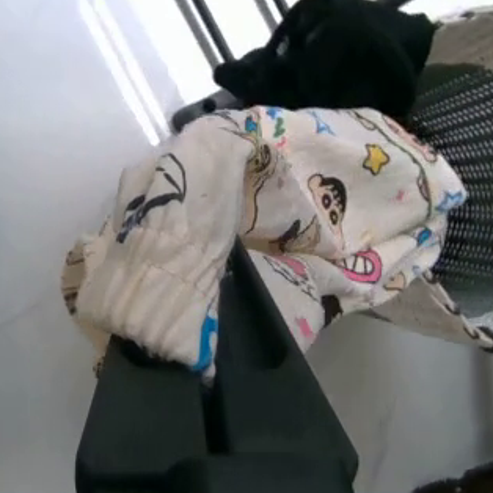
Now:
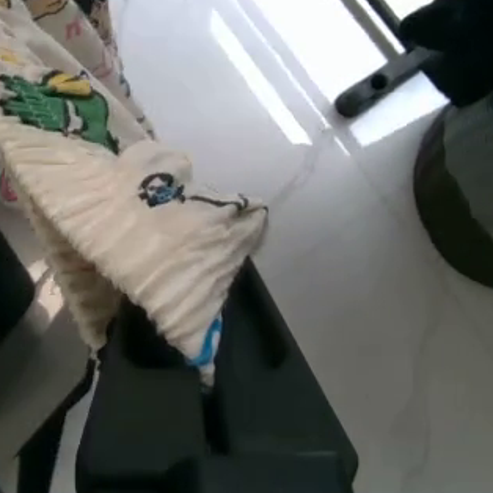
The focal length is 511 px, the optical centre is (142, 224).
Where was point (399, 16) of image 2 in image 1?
[236, 48]
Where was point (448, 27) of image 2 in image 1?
[249, 83]
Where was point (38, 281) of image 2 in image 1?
out of view
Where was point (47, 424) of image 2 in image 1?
out of view
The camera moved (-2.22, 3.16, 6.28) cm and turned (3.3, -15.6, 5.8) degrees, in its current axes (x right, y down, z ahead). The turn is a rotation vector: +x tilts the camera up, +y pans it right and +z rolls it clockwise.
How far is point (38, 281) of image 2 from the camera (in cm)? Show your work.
Same point in image 1: out of view, so can't triangulate
Depth ≈ 50.3 cm
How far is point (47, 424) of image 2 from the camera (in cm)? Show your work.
Same point in image 1: out of view, so can't triangulate
Depth ≈ 50.9 cm
